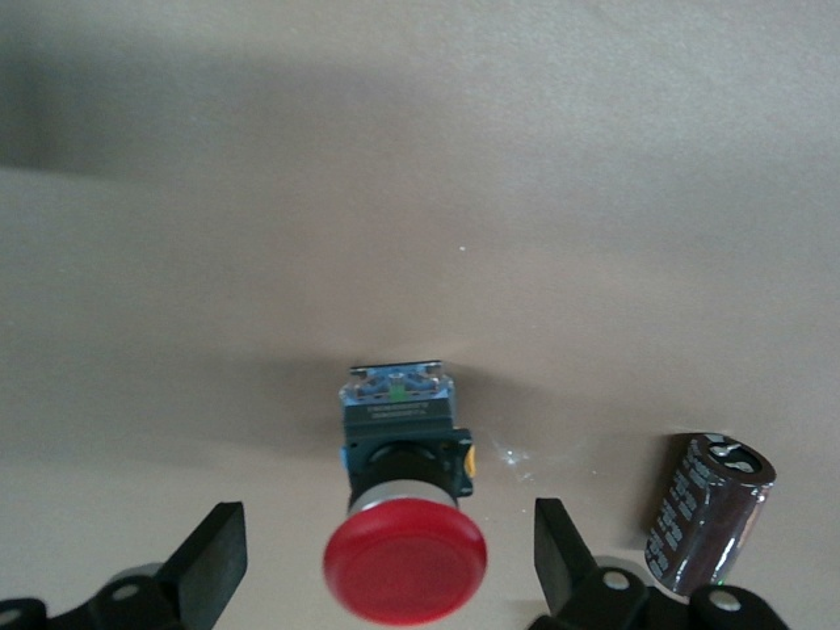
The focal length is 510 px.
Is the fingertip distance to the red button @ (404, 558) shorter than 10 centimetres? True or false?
True
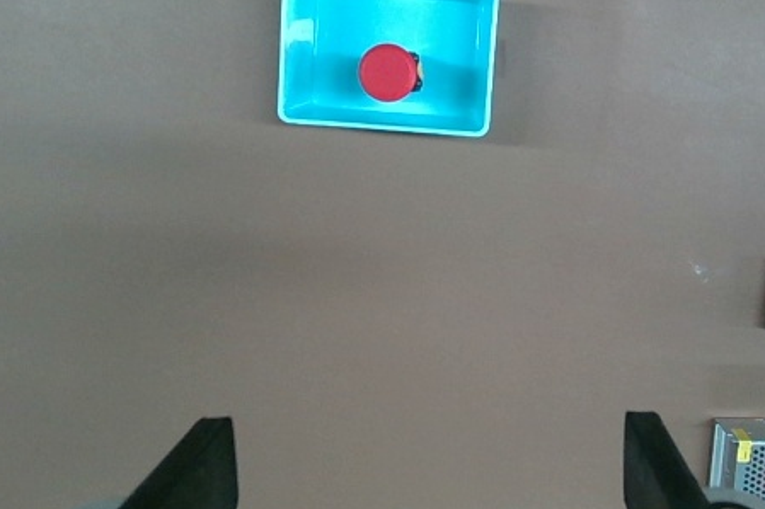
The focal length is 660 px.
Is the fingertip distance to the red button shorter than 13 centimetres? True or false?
False
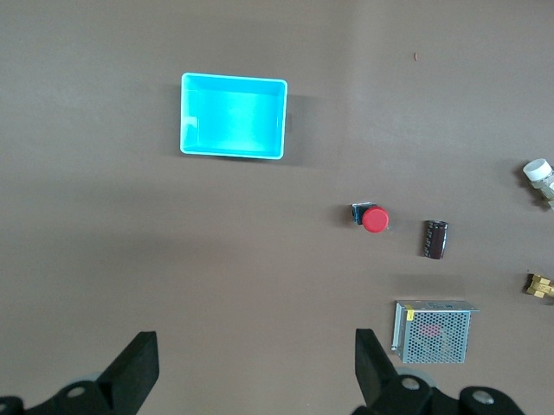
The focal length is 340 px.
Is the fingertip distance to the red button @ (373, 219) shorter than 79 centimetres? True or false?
True
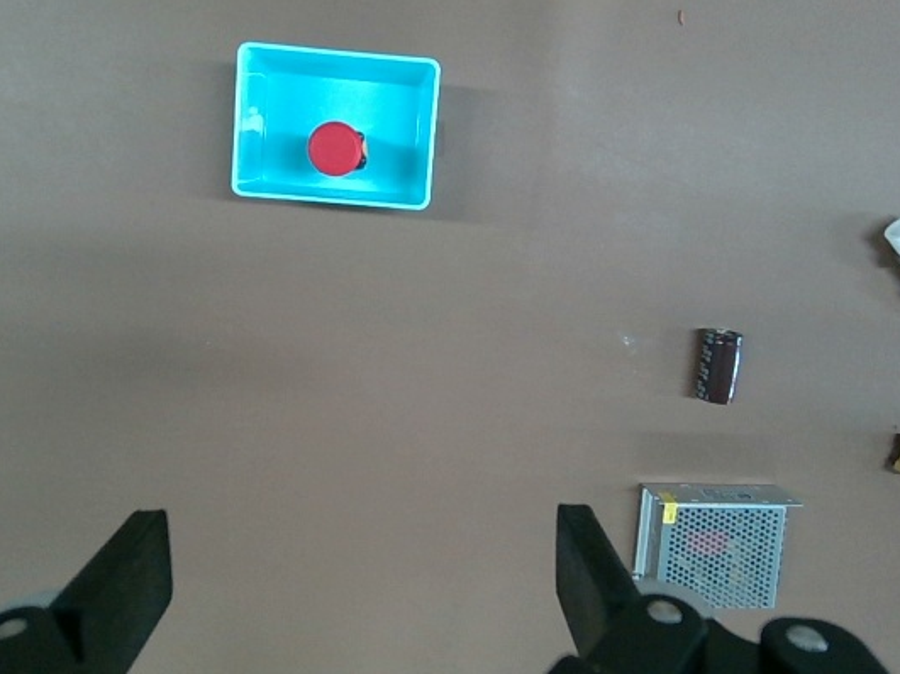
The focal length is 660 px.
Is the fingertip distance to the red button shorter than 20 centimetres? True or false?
False
